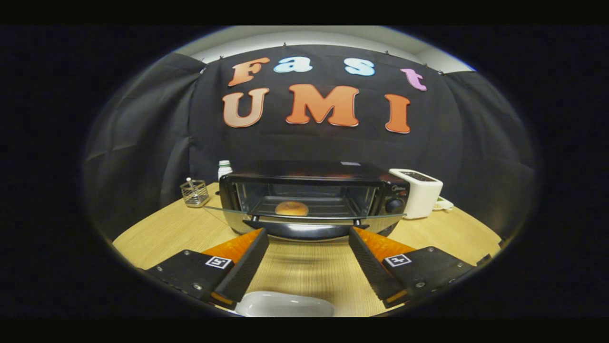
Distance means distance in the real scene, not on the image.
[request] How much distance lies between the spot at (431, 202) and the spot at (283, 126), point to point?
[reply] ~0.714 m
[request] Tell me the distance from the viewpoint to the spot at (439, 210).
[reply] ~0.414 m
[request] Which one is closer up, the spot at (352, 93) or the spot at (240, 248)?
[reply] the spot at (240, 248)
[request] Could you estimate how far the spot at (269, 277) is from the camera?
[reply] ~0.216 m
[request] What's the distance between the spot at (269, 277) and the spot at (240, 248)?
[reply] ~0.179 m
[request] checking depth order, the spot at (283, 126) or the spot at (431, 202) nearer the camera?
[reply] the spot at (431, 202)
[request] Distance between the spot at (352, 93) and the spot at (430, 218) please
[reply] ~0.699 m
